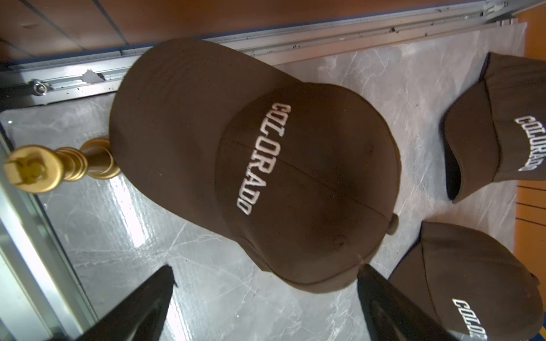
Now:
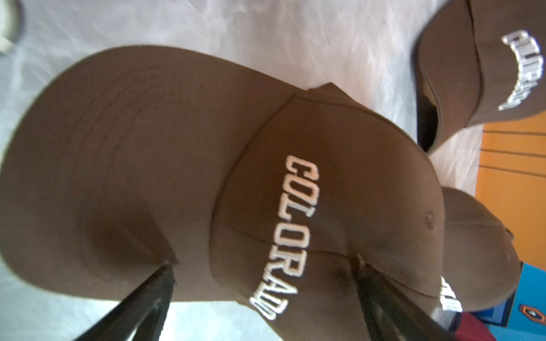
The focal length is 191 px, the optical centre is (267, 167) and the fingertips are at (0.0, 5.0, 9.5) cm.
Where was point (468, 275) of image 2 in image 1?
[491, 306]
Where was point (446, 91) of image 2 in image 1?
[467, 153]
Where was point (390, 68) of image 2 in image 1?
[422, 134]
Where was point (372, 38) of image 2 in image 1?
[408, 115]
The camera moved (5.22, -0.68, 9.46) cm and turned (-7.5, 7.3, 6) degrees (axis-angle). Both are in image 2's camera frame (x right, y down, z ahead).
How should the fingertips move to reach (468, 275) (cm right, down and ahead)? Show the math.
Match in image 1: (491, 306)
Lens distortion: small, but non-square pixels can throw off triangulation
Depth ≈ 20.5 cm
Right of the camera ≈ 21.7 cm
Down from the camera ≈ 10.9 cm
Offset = (right, down, depth) - fingertips = (21.7, 10.9, 20.5) - (0.0, 5.0, 9.5) = (21.7, 5.9, 11.0) cm
Between the fingers? no
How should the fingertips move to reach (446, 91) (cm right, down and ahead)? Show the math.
Match in image 1: (467, 153)
Lens distortion: small
With the camera's turn undone = (467, 153) rotated by (7.5, -7.3, -6) degrees = (422, 113)
Shift in x = 422 - 446 = -24 px
Pixels from centre = 422 - 267 = 155 px
Depth = (focal length · move right - pixels from centre · move ahead) / shift = (191 · 5.22 - 155 · 9.46) / (-24) = (997.02 - 1466.3) / (-24) = -469.28 / (-24) = 19.6 cm
Right of the camera ≈ 18.5 cm
Down from the camera ≈ -7.4 cm
Offset = (right, down, depth) - fingertips = (18.5, -7.4, 19.6) - (0.0, 5.0, 9.5) = (18.5, -12.4, 10.1) cm
Between the fingers? no
